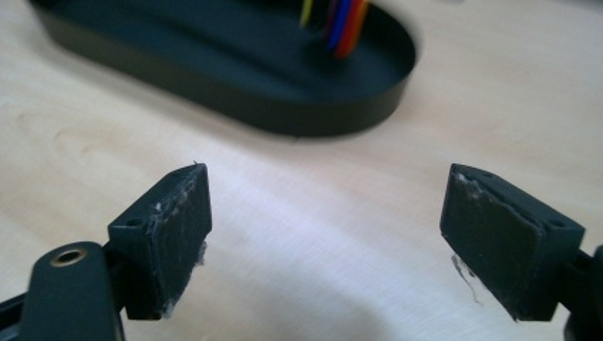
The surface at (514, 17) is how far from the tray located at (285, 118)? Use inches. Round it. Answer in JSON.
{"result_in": 13}
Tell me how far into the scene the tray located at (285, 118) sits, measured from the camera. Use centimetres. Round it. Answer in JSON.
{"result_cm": 17}
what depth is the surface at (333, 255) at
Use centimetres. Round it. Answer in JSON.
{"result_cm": 14}
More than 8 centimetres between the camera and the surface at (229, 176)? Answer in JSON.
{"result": true}
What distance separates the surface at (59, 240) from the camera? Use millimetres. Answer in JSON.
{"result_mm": 131}
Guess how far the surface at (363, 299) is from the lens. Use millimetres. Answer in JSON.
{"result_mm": 127}
